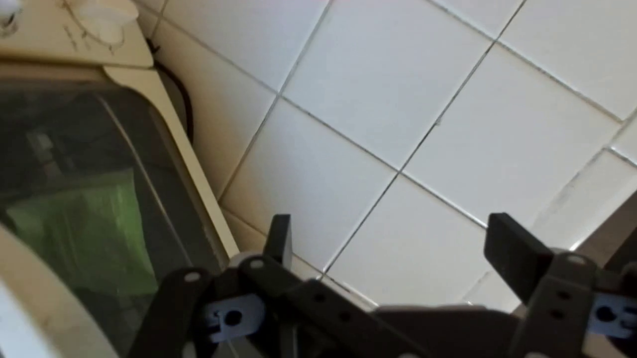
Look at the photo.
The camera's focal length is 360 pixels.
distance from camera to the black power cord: 30 cm
